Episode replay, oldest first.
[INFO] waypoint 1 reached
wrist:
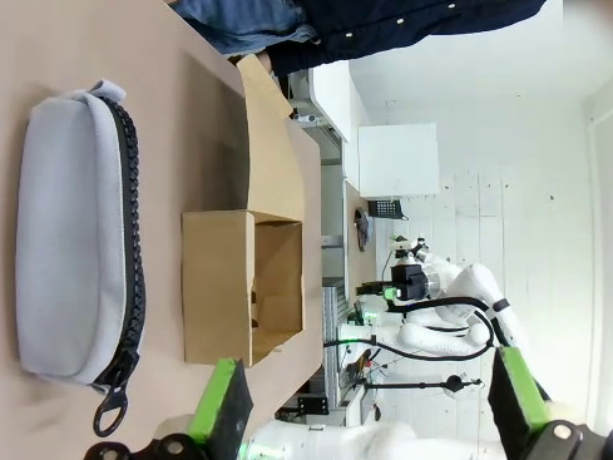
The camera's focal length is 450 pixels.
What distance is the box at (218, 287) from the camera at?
Estimated at 0.52 metres.
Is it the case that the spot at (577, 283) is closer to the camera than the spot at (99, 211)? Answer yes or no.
No
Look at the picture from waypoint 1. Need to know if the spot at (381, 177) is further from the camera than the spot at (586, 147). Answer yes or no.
No
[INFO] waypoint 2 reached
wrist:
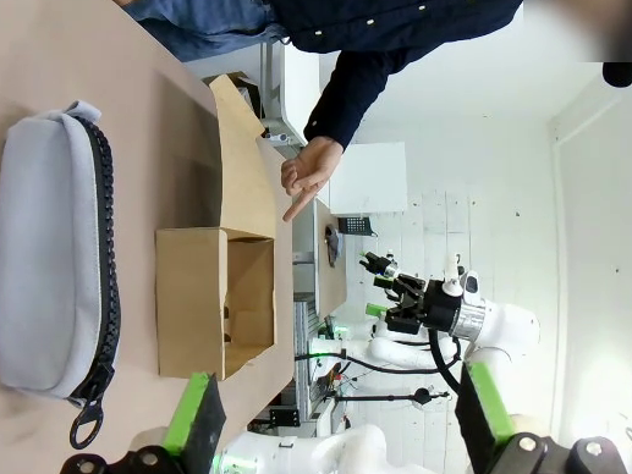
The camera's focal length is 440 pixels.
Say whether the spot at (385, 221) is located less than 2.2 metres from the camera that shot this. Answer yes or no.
No
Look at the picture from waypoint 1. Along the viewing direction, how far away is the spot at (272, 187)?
0.58 metres or so.
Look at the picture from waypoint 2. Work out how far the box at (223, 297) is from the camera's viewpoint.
Roughly 0.50 metres from the viewpoint.
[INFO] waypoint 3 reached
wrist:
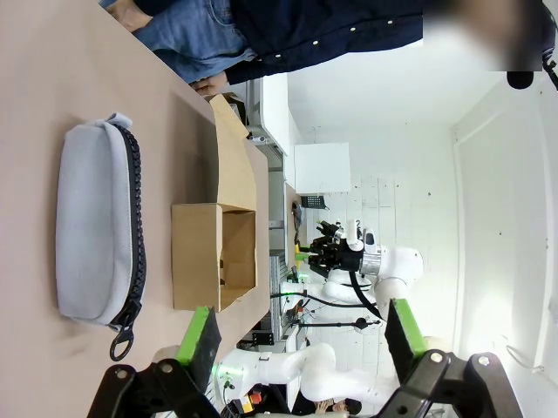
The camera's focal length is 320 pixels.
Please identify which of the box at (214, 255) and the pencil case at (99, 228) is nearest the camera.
I'd say the pencil case.
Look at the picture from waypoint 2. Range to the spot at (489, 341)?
Close to 0.76 metres.
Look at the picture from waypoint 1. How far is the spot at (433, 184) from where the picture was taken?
That's 2.25 metres.
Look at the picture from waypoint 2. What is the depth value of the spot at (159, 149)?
The spot at (159, 149) sits about 0.52 metres away.
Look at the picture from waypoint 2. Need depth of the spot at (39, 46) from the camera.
Roughly 0.31 metres from the viewpoint.
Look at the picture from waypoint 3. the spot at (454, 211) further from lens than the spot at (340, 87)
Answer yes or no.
Yes
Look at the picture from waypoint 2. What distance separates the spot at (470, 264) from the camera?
Estimated at 3.31 metres.
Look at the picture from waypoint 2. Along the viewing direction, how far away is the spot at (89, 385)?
Looks like 0.28 metres.
